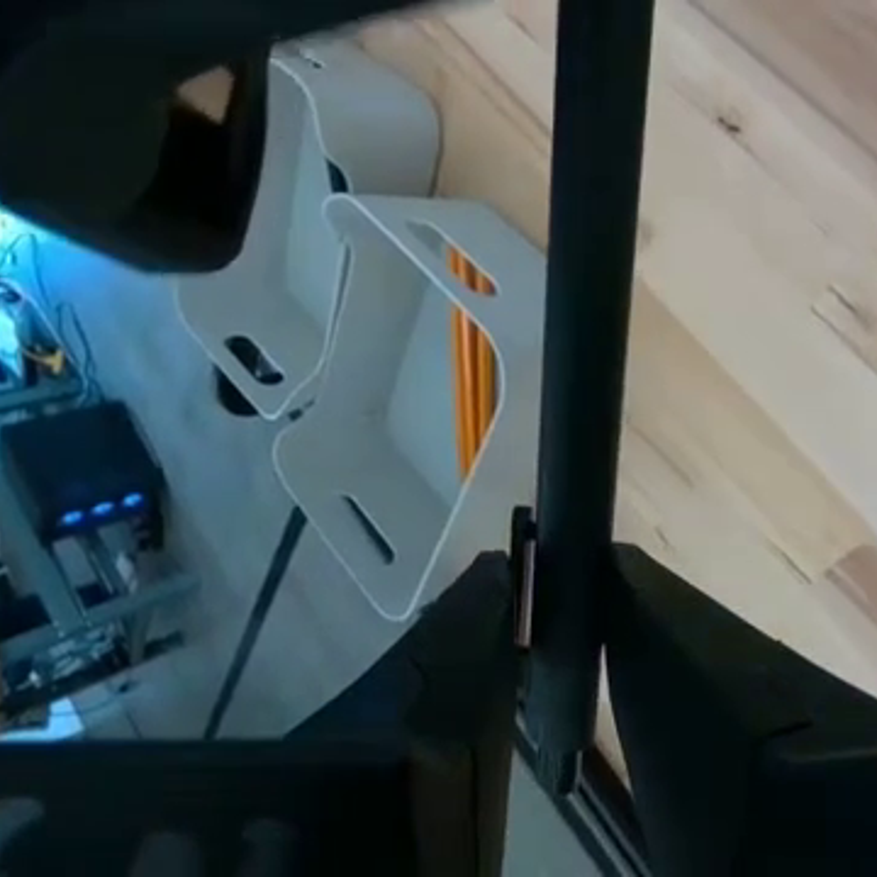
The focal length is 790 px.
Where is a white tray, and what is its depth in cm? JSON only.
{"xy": [354, 120], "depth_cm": 37.0}
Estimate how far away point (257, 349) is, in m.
0.52
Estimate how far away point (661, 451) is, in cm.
36.4
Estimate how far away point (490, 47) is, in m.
0.37
